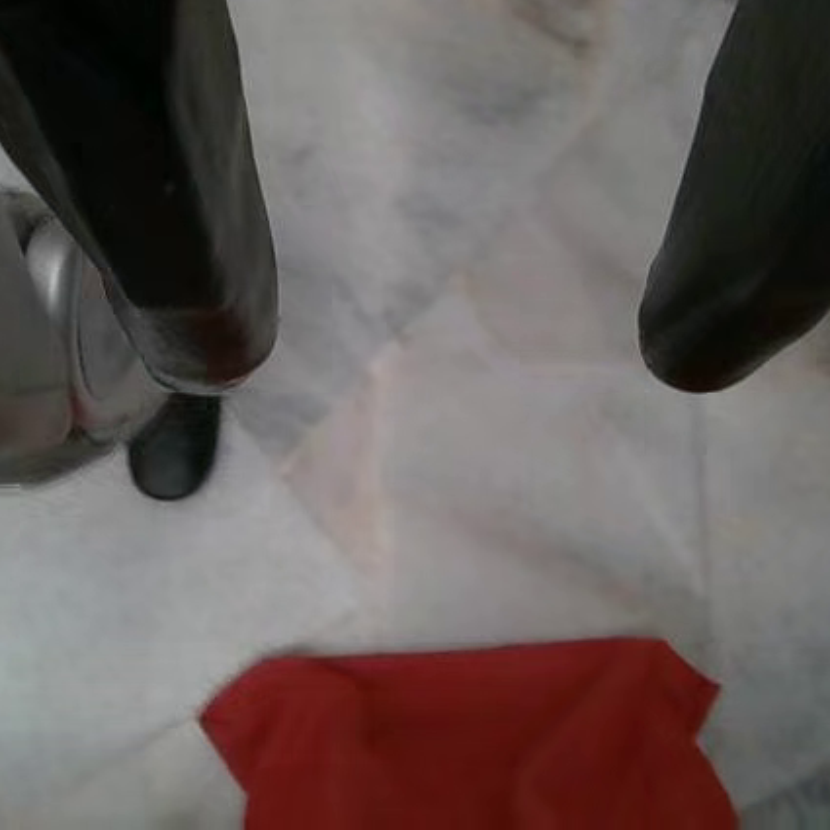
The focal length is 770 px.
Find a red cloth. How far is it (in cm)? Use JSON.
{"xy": [539, 737], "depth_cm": 50.6}
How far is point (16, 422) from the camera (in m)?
0.220
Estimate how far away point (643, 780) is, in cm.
49.9
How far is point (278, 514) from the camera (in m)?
0.602
